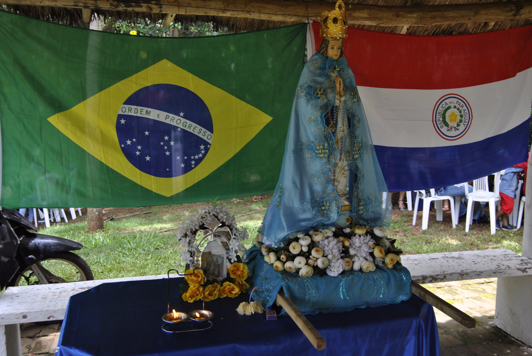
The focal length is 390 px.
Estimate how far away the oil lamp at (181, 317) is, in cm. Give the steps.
Edge pixels: (194, 269), (194, 331)
True span ~ 31.9 cm
Span in pixels = 331 - 269 = 62 px
Distance from the camera = focal length * true span / span in pixels = 390 * 31.9 / 62 = 200.7 cm
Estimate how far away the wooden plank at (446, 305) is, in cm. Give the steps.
Edge pixels: (411, 286), (475, 326)
True span ~ 39.8 cm
Span in pixels = sqrt((475 - 411)**2 + (326 - 286)**2) = 75 px
Distance from the camera = focal length * true span / span in pixels = 390 * 39.8 / 75 = 207.0 cm
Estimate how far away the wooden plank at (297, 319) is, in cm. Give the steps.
Edge pixels: (277, 294), (323, 349)
True span ~ 33.4 cm
Span in pixels = sqrt((323 - 277)**2 + (349 - 294)**2) = 72 px
Distance from the camera = focal length * true span / span in pixels = 390 * 33.4 / 72 = 180.9 cm
